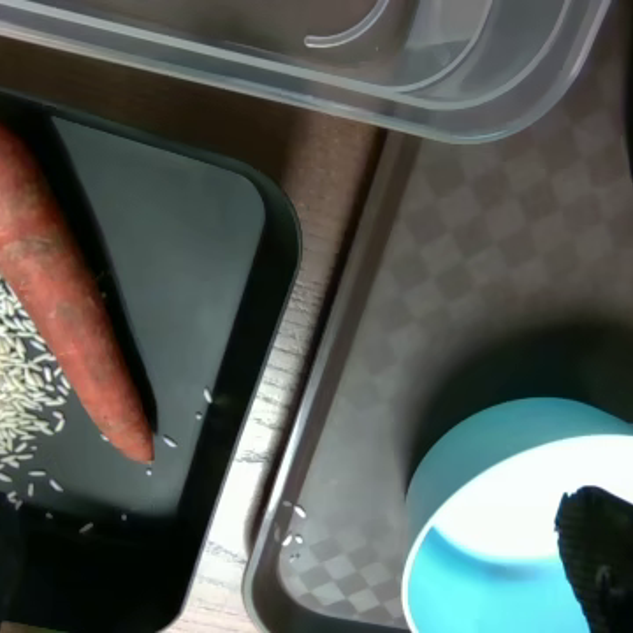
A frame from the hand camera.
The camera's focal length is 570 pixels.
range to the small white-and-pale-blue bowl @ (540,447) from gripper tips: 0.118 m.
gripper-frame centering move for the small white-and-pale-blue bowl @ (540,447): 0.081 m to the right, 0.044 m down.
